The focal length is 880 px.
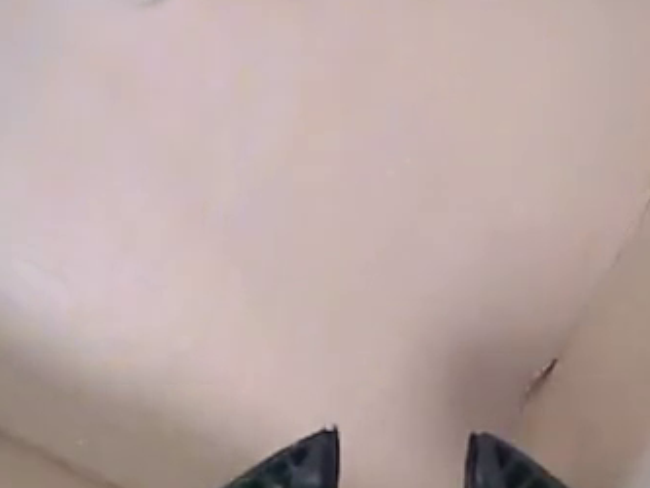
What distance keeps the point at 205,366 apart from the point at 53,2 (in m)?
0.07

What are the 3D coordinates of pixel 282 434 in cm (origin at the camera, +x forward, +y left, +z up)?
(17.0, 0.8, -3.7)

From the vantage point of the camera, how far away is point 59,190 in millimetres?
167

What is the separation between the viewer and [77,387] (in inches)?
6.39

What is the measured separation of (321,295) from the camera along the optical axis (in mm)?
166

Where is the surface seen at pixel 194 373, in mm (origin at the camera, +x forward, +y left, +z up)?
(168, 24, -24)

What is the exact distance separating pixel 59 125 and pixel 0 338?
3.9 centimetres

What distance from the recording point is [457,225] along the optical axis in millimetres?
163

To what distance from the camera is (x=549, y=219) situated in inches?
6.37

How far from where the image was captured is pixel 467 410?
16.7 centimetres

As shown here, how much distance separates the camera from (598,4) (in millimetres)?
160

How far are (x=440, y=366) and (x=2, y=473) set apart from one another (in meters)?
0.08

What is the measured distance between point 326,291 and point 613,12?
0.07 m

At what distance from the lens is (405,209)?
0.16 m

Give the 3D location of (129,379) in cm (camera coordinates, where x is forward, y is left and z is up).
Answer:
(16.4, 3.5, -2.5)

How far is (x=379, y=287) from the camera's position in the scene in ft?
0.54

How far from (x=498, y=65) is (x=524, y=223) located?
29mm

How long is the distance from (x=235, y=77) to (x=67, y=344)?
5.6 cm
